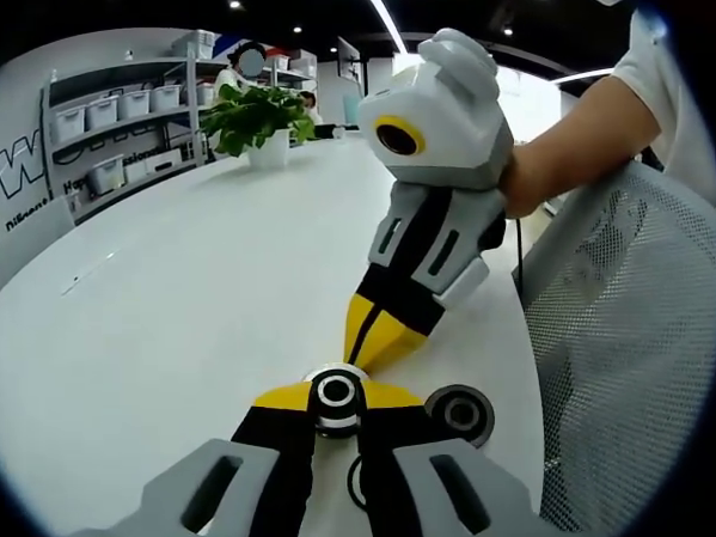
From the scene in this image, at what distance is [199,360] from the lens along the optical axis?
149 mm

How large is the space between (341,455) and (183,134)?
124.72 inches

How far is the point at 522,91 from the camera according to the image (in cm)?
363.1

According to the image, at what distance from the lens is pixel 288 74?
2990 mm

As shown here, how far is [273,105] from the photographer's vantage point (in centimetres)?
59.3

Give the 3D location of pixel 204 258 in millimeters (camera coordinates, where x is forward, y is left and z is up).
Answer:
(268, 186, 12)

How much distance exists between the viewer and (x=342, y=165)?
74.0cm

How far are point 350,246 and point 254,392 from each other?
0.646 ft

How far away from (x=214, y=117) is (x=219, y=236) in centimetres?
51.5

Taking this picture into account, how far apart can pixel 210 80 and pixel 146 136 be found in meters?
1.14

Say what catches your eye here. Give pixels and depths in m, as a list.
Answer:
- small metal wheel (336, 392): 0.127 m
- potted plant (257, 113): 0.596 m

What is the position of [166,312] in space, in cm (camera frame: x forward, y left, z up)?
(18.6, 17.9, -4.2)

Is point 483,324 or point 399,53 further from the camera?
point 399,53

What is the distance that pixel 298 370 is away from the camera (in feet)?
0.50

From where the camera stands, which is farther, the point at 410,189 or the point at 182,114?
the point at 182,114

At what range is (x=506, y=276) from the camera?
24.6 cm

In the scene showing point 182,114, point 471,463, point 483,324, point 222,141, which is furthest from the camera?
point 182,114

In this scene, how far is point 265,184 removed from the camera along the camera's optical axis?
0.55 metres
